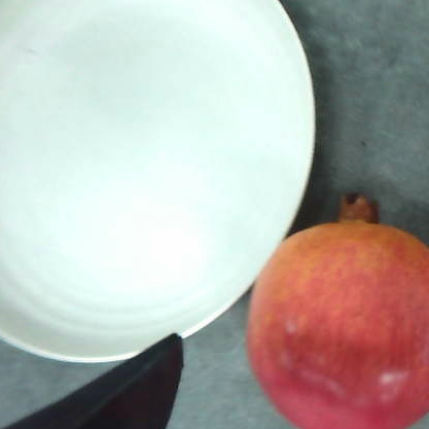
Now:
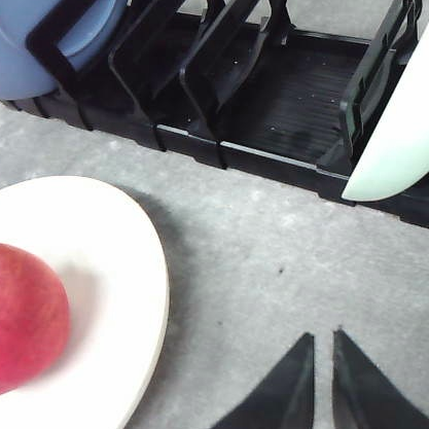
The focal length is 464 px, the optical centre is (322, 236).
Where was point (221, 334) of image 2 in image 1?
[365, 157]
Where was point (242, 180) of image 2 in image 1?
out of view
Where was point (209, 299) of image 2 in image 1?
[347, 114]
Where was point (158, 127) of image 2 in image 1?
out of view
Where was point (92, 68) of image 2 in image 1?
out of view
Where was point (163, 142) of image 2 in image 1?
out of view
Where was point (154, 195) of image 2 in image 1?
out of view
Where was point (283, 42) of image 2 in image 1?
out of view
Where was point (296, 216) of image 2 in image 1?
out of view
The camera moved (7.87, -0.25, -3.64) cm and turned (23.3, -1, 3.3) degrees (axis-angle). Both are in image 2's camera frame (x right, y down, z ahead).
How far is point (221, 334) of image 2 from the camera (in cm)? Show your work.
Match in image 1: (365, 157)
Lens distortion: small
Corrected for the turn = (365, 157) rotated by (-23.3, 1, -3.3) degrees = (375, 346)
Disparity in x = 375 − 221 = 154 px
Pixels from centre = 375 − 322 = 53 px
Depth = (focal length × move right − pixels from centre × move ahead) / disparity = (464 × 7.87 − 53 × (-3.64)) / 154 = (3651.68 − (-192.92)) / 154 = 3844.6 / 154 = 25.0 cm
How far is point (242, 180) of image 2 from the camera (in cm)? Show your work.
Match in image 1: out of view, so can't triangulate
Depth by eye ≈ 29.7 cm
